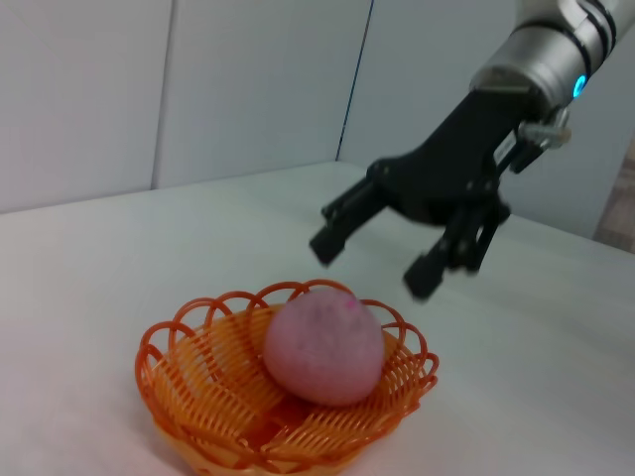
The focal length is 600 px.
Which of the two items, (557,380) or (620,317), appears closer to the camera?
(557,380)

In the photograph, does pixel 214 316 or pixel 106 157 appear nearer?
pixel 214 316

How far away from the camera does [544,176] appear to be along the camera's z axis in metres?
0.816

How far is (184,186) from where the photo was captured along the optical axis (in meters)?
0.635

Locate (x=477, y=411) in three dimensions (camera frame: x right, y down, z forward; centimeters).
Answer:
(9.6, 9.8, 35.1)

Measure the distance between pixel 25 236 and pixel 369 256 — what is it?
0.934 ft

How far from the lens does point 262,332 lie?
1.138 ft

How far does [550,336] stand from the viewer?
470 mm

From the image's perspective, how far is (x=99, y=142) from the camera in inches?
20.74

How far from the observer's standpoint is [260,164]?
0.744 m

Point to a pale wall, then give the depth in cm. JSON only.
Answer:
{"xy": [199, 88], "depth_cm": 60.9}

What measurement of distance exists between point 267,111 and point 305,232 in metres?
0.209

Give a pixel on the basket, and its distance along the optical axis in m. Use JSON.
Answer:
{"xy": [199, 398], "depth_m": 0.292}

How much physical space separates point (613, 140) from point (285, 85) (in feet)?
1.383

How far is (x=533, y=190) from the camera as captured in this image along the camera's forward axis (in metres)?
0.825

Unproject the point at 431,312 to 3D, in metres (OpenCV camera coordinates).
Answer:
(0.092, 0.055, 0.464)

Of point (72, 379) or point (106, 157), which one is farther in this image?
point (106, 157)

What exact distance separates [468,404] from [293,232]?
0.264 meters

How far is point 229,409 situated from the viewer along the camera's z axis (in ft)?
0.979
